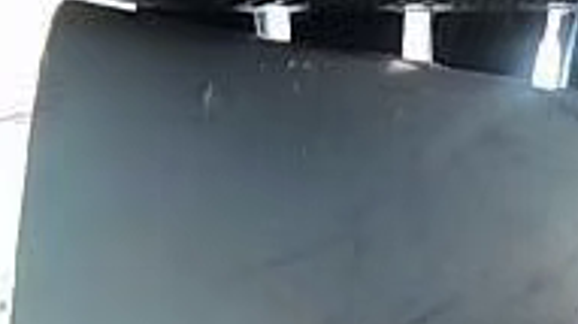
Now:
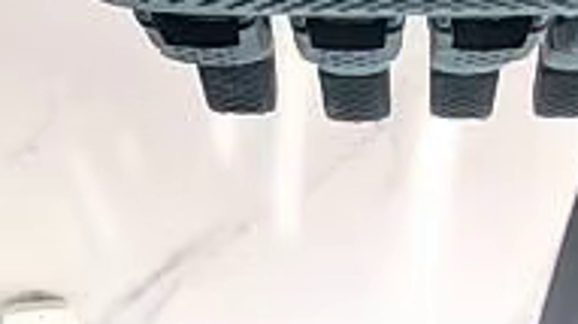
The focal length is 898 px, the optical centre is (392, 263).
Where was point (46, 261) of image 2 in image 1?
out of view
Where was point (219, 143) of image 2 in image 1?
out of view
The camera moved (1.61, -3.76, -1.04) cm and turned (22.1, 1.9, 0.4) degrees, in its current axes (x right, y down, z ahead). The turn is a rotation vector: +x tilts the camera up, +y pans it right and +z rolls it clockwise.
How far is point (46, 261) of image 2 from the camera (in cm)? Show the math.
Same point in image 1: out of view, so can't triangulate
Estimated depth ≈ 97.8 cm
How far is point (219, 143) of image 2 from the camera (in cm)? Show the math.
Same point in image 1: out of view, so can't triangulate
Estimated depth ≈ 100.5 cm
